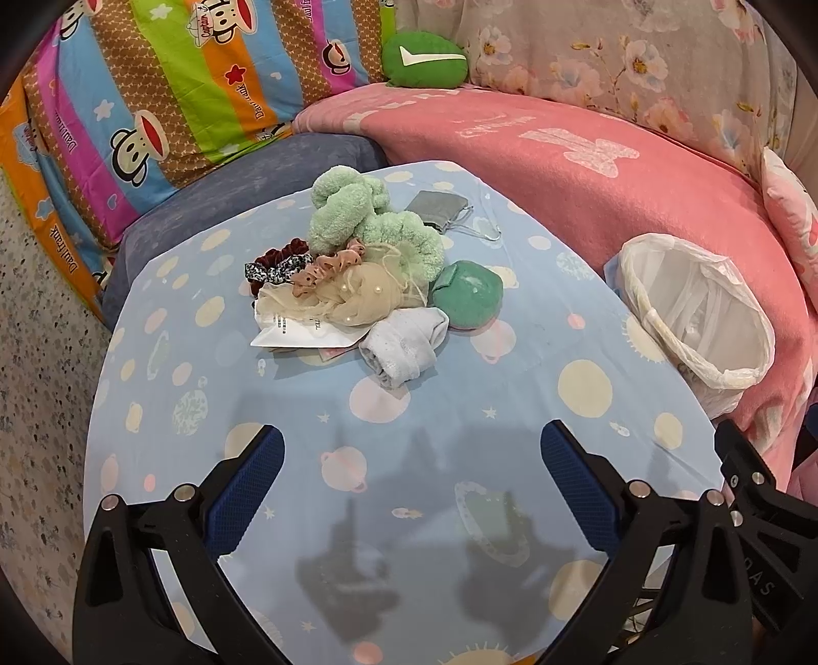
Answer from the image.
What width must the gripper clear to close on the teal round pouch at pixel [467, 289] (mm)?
The teal round pouch at pixel [467, 289]: about 62 millimeters.

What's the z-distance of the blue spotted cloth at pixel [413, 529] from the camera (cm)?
The depth is 18.3 centimeters.

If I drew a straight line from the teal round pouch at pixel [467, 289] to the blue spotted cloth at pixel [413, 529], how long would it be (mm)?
That's roughly 195 millimeters.

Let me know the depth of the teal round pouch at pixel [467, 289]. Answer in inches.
Approximately 10.5 inches.

